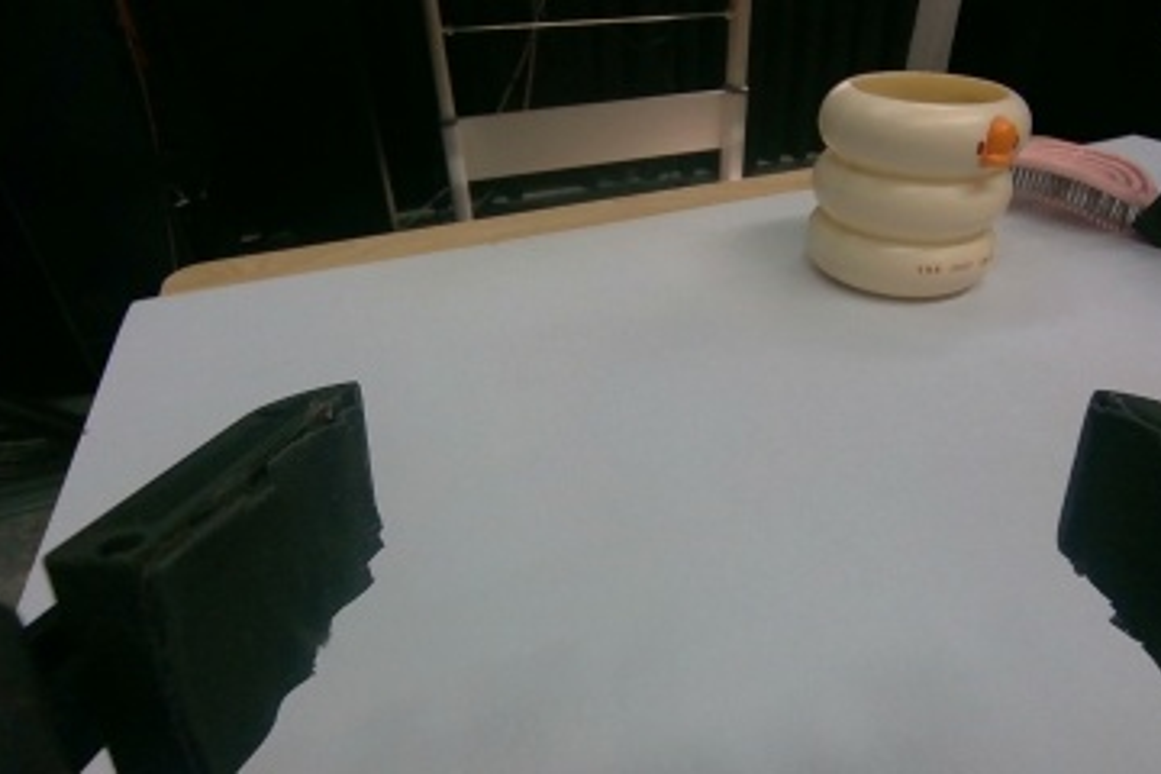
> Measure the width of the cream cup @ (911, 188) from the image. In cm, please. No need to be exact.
10 centimetres
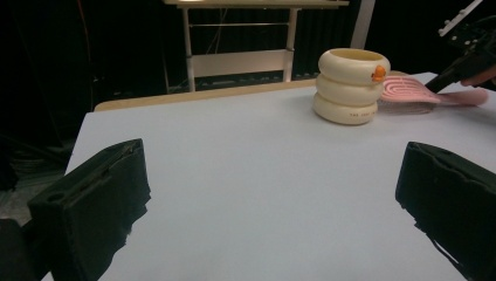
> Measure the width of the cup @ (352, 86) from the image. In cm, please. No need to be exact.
10 centimetres
